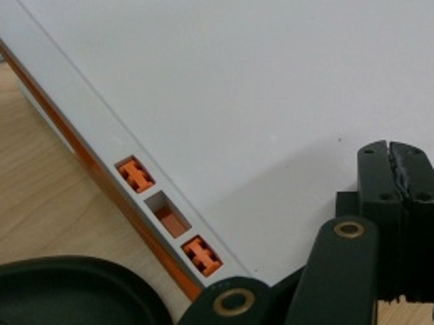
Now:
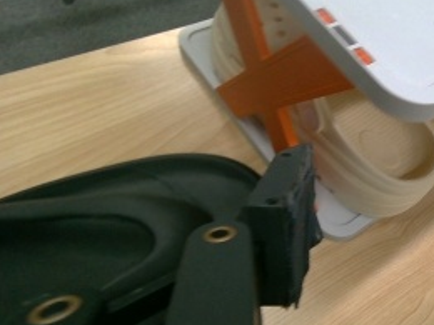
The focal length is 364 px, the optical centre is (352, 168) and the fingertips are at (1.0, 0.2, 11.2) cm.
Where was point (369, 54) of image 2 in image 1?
[212, 249]
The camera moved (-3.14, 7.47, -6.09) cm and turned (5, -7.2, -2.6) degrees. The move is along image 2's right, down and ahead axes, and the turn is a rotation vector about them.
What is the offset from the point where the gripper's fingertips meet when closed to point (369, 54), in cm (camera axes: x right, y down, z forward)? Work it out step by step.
Same point in image 1: (212, 249)
Lens distortion: small
Corrected for the turn = (212, 249) rotated by (-5, 7.2, 2.6) degrees = (256, 274)
Disparity in y = 274 - 54 = 220 px
Pixels from centre = 274 - 168 = 106 px
Depth = (focal length * move down - pixels from centre * move ahead) / disparity = (364 * 7.47 - 106 * (-6.09)) / 220 = (2719.08 - (-645.54)) / 220 = 3364.62 / 220 = 15.3 cm
Right of the camera = (x - centre x) * depth / focal length = (369 - 352) * 15.3 / 364 = 0.7 cm
Down from the camera = (y - centre y) * depth / focal length = (54 - 168) * 15.3 / 364 = -4.8 cm
Offset = (right, down, depth) - fingertips = (0.7, -4.8, 15.3) - (1.0, 0.2, 11.2) = (-0.3, -5.0, 4.1) cm
Is that point where the fingertips would close? no
